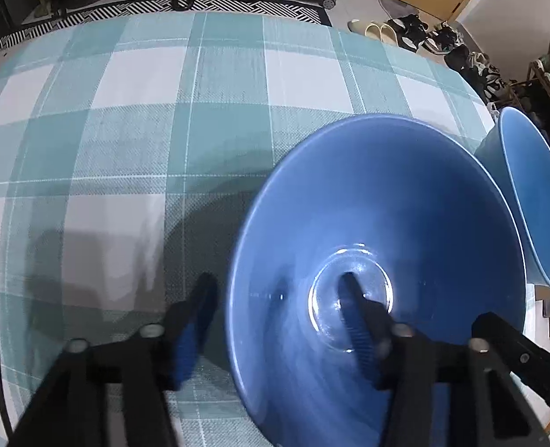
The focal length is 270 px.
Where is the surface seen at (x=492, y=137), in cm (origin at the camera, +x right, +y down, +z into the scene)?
(16.4, -6.1, 14.4)

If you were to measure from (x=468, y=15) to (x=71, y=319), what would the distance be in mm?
2537

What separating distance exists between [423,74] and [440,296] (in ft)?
0.885

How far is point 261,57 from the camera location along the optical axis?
0.210 m

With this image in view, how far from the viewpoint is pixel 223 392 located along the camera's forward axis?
0.139 meters

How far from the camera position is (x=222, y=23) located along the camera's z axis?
0.704 feet

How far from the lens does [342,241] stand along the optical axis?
0.493 feet

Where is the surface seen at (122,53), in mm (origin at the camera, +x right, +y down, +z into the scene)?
(-144, -155, 183)

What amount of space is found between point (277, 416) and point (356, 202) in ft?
0.355

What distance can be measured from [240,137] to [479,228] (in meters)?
0.173

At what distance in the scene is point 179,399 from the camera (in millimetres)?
132

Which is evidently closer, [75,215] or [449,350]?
[449,350]

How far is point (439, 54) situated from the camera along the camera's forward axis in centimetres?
108.9

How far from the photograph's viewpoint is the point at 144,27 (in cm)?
19.6

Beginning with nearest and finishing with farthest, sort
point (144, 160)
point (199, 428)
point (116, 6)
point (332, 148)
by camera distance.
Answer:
1. point (332, 148)
2. point (199, 428)
3. point (144, 160)
4. point (116, 6)

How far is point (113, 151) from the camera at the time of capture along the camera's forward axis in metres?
0.162

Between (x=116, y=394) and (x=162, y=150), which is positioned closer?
(x=116, y=394)
